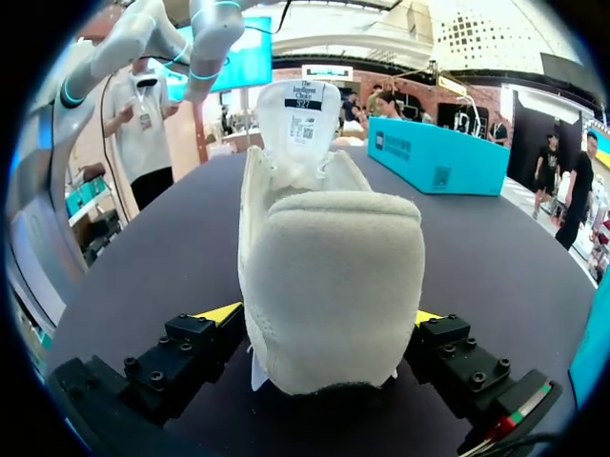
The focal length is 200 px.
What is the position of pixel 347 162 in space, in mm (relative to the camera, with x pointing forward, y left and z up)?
(123, -19, 47)

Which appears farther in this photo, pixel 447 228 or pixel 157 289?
pixel 447 228

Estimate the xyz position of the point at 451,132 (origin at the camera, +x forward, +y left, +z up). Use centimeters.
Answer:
(28.6, -25.5, 19.5)

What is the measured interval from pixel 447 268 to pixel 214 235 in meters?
0.294

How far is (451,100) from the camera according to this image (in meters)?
4.020

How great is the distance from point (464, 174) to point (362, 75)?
22.263 feet

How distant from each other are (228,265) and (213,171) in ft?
1.614

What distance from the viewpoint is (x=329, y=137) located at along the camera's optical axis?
0.493 feet

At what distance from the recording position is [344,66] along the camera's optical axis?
15.278 feet

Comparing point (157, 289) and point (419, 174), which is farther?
point (419, 174)

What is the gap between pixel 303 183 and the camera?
17.3cm

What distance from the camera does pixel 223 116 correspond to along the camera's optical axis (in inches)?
139.20

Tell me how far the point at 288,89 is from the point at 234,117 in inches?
181.71

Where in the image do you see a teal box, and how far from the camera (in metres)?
(437, 157), 0.317 metres

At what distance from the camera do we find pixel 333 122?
143 mm

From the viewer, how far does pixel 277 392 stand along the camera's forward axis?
0.316ft

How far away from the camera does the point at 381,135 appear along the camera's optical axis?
51.2 centimetres

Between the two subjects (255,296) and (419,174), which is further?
(419,174)
